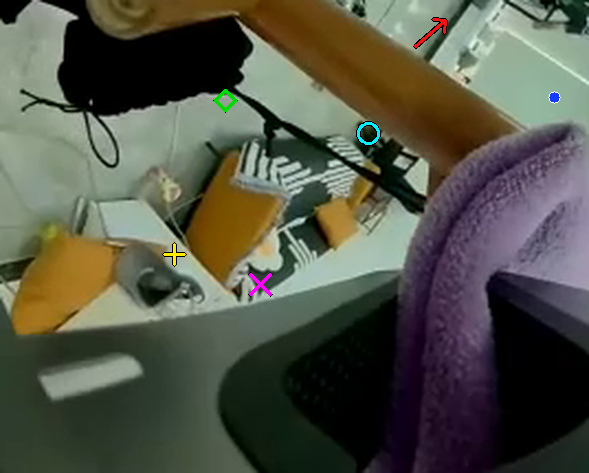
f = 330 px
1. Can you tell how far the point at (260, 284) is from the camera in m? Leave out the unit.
2.1
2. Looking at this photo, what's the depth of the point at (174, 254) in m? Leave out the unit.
1.6
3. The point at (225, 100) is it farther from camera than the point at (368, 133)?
no
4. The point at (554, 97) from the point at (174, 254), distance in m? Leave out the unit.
3.7
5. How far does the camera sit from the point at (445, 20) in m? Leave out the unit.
2.8
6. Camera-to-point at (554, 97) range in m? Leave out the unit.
2.6
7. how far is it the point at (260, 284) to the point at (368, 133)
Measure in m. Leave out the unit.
2.2
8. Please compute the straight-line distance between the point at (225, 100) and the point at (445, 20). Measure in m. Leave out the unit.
2.7
